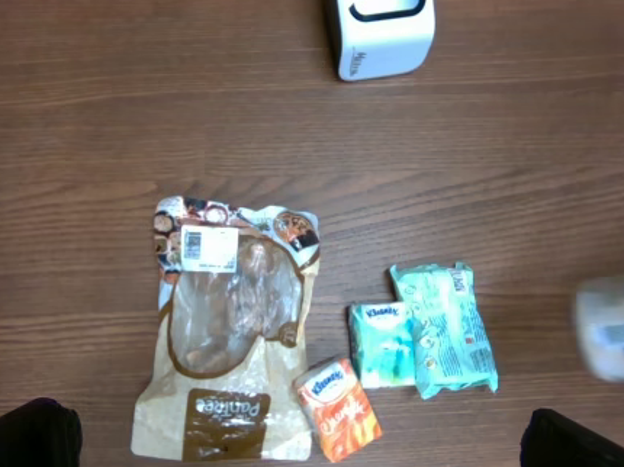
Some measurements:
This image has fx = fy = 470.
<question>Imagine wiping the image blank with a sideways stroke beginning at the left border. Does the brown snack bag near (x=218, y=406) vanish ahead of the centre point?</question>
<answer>yes</answer>
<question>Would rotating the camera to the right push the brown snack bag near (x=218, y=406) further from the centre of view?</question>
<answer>yes</answer>
